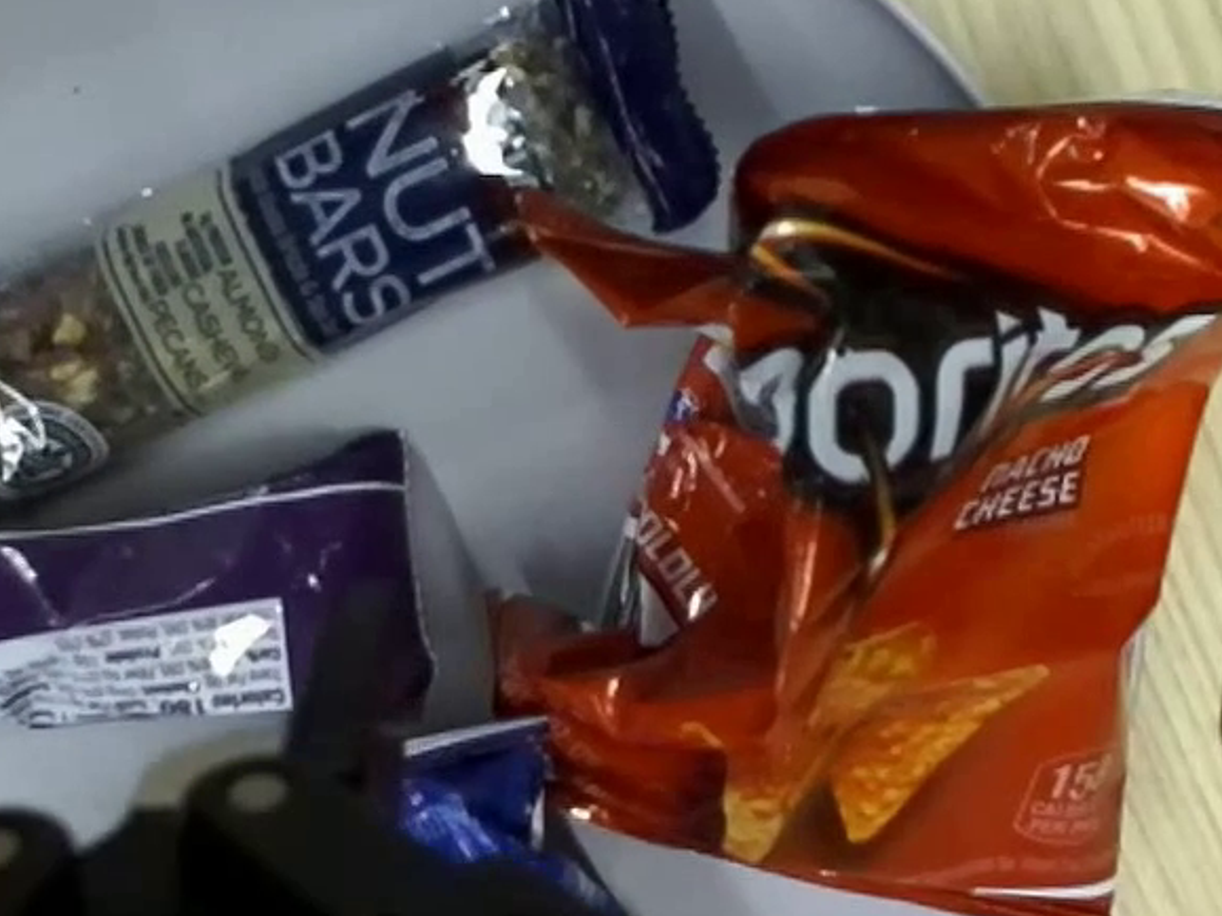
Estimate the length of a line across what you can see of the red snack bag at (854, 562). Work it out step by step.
Physical span ≈ 11.3 cm
Endpoints: (788, 873), (950, 113)
Apparent span = √((950 − 788)² + (873 − 113)²) = 777 px
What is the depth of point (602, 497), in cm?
26.7
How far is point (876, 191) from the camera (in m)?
0.189
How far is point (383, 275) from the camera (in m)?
0.240
